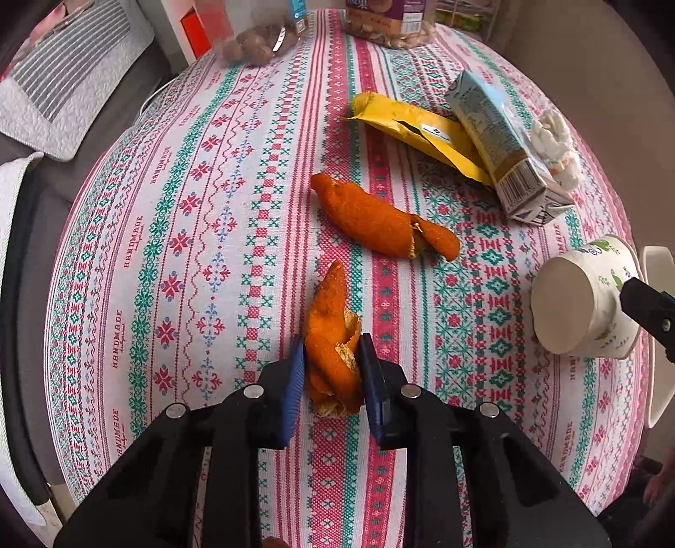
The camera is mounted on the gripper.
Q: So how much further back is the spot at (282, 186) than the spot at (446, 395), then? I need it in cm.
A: 3.4
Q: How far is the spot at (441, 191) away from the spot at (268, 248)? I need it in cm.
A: 10.9
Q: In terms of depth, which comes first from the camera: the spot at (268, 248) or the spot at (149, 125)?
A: spot at (268, 248)
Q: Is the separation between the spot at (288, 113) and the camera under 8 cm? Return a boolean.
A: false
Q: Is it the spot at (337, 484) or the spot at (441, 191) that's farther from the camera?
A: spot at (441, 191)
